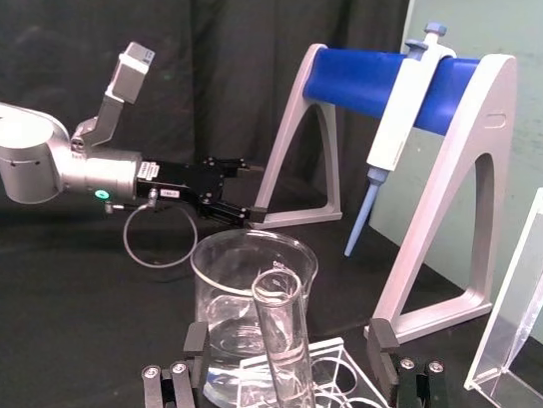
Q1. Point (8, 309) is how far from the camera? (in centimetres)
A1. Roughly 38.9 cm.

Q2. Of point (401, 133) and point (191, 185), which is a longer way from the camera?
A2. Point (191, 185).

Q3. What distance separates point (484, 89) from the camera? (in centimetres)
A3. Roughly 32.3 cm.

Q4. Need the closer of point (361, 314) and point (142, 369) to the camera.
A4. Point (142, 369).

Q5. How much distance separates the camera from point (212, 10)? (in centimetres)
A5. Roughly 81.4 cm.

